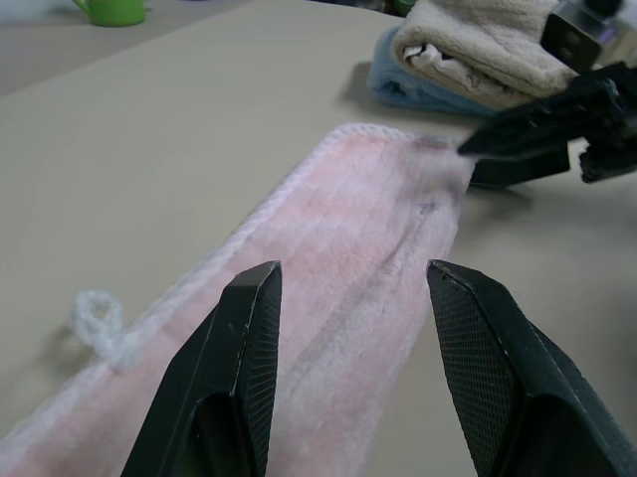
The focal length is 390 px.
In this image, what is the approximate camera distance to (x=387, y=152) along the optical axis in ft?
1.005

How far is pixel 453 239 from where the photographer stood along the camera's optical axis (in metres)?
0.243

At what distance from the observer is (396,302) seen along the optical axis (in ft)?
0.656

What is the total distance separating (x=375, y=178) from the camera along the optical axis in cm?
28.0

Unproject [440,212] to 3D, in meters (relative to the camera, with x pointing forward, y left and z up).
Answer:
(0.249, -0.078, 0.018)

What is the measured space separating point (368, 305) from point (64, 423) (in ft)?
0.453

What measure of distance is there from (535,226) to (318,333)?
172 millimetres

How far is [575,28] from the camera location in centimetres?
23.6

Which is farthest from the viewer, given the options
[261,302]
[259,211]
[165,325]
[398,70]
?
[398,70]

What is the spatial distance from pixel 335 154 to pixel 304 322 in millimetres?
160

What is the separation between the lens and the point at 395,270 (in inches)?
8.47

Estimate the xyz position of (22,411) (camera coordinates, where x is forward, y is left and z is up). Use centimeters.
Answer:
(15.1, 11.6, -6.8)

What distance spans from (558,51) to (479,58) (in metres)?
0.088

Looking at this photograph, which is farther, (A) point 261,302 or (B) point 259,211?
(B) point 259,211

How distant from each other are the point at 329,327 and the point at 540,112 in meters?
0.178

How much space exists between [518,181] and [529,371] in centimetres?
24.7

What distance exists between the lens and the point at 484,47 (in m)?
0.338

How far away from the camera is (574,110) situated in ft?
0.728

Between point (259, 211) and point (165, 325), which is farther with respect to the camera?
point (259, 211)

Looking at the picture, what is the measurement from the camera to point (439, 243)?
23.2 cm

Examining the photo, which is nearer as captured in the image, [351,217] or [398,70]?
[351,217]

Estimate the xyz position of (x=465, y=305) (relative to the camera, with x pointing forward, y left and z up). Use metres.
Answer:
(0.079, -0.030, -0.013)

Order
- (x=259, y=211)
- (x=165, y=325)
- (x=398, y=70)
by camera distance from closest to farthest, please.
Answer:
(x=165, y=325)
(x=259, y=211)
(x=398, y=70)
